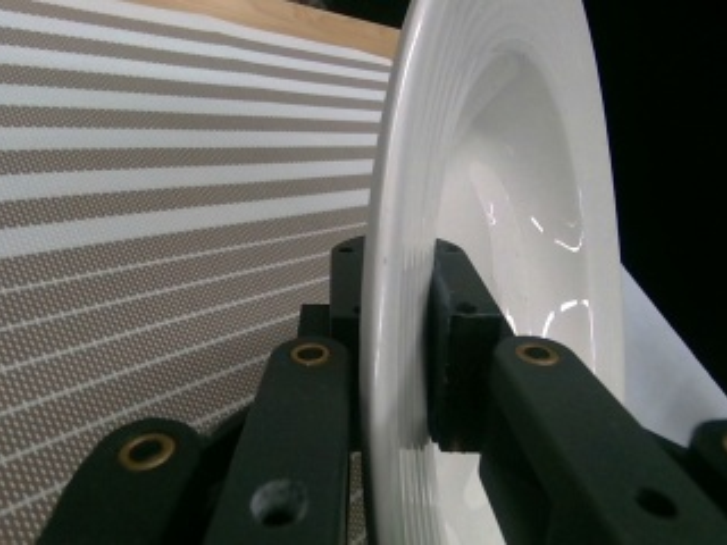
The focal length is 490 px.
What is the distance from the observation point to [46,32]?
0.218 m

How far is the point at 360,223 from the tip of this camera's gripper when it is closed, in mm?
176

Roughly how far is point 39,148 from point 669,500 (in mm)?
218

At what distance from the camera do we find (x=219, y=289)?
202 mm

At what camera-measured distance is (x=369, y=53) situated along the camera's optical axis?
17.75 inches

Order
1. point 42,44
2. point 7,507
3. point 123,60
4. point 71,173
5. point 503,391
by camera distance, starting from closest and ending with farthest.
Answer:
point 503,391
point 7,507
point 71,173
point 42,44
point 123,60

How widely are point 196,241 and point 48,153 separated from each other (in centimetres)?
6.5

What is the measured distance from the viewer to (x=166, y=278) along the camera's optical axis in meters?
0.190

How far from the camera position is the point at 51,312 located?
0.516 ft

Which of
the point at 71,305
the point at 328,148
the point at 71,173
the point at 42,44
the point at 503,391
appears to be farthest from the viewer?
the point at 328,148

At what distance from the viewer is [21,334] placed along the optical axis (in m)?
0.148

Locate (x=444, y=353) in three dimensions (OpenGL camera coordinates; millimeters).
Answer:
(13, -13, -82)

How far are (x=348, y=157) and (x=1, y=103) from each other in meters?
0.185

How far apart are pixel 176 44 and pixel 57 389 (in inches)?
8.06

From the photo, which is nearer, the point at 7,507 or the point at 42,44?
the point at 7,507

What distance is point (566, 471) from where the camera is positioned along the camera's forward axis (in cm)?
5.4

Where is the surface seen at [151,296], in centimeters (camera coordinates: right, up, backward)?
(-8.0, -0.9, -18.2)

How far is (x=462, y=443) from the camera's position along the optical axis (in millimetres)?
85

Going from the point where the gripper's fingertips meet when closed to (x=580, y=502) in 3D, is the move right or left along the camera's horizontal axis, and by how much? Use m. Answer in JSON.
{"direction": "right", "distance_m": 0.017}

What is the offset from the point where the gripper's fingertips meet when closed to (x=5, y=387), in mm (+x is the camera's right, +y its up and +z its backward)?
(-110, -32, -27)

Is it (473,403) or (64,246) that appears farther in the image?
(64,246)

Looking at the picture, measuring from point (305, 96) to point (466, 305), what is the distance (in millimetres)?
276

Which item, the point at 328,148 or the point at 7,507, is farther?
the point at 328,148

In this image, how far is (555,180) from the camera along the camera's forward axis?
185 millimetres

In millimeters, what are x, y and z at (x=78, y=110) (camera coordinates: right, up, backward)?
(-122, 70, -205)

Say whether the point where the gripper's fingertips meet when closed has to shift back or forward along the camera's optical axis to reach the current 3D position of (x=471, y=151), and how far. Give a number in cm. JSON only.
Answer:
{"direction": "forward", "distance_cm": 5.7}
